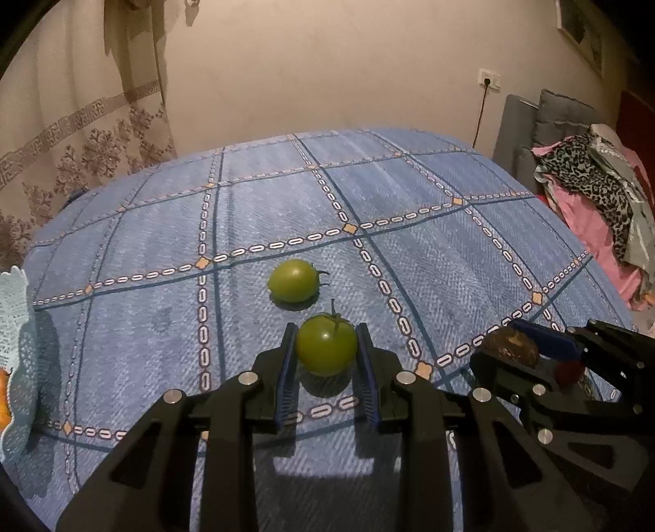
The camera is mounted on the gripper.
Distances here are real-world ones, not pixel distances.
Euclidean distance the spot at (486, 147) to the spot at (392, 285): 150.7 centimeters.
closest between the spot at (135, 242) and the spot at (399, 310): The spot at (399, 310).
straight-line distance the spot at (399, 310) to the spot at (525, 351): 8.8 centimeters.
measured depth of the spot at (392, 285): 17.3 centimeters.
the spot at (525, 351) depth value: 10.5 centimeters.
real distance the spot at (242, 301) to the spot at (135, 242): 14.4 centimeters.
